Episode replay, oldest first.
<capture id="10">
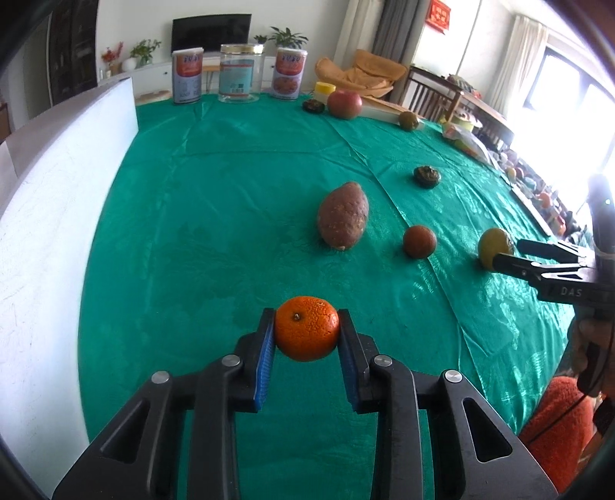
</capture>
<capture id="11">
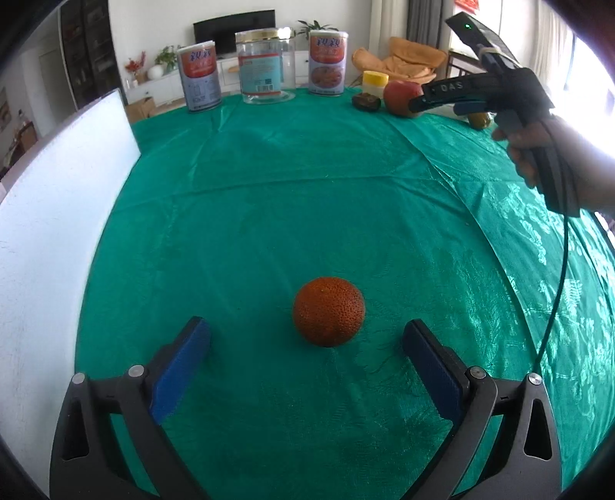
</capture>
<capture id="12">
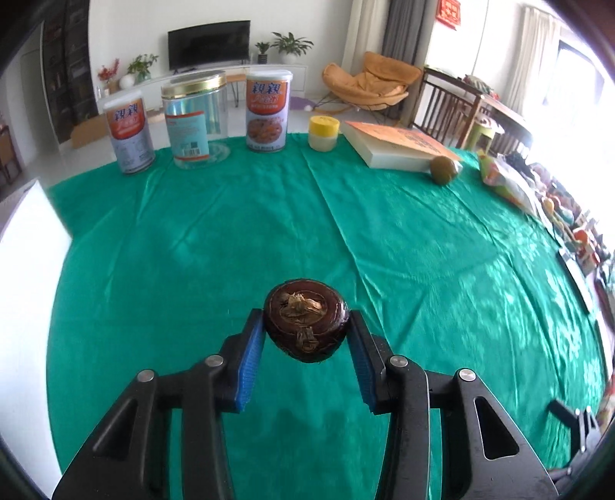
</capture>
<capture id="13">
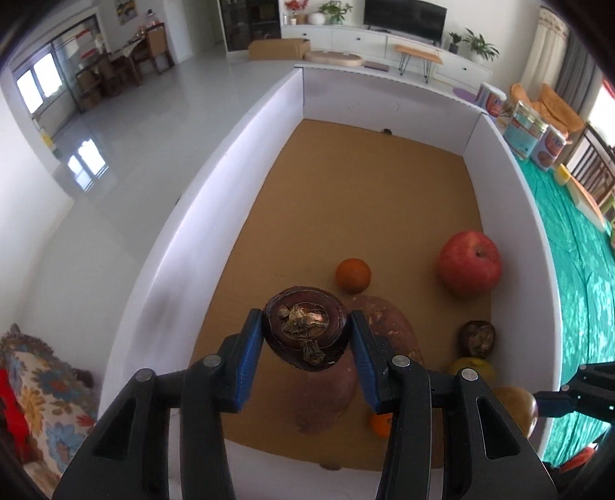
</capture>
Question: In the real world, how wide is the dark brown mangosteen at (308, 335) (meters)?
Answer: 0.041

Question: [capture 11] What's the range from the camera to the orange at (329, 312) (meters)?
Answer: 0.093

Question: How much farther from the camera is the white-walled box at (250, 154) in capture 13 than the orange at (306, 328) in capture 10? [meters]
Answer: 0.116

